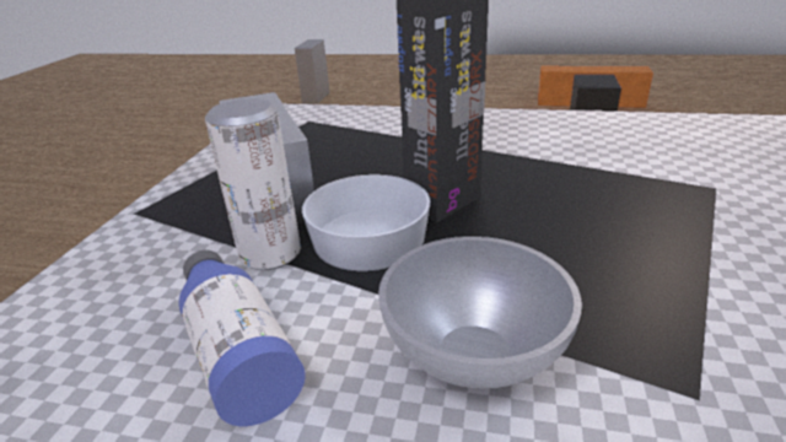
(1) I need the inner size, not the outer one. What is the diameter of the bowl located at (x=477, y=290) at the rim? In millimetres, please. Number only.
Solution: 113
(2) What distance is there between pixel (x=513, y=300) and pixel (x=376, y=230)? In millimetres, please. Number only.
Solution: 163
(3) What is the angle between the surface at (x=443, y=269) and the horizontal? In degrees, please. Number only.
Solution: 65
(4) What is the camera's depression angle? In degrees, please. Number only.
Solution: 31
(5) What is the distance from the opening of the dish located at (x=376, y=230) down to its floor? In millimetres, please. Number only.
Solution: 35
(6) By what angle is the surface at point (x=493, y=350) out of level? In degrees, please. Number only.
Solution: 0
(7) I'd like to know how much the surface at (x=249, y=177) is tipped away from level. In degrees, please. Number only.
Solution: 90
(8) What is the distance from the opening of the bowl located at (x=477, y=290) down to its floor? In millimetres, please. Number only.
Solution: 50
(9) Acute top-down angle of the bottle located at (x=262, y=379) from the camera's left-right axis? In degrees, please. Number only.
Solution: 59
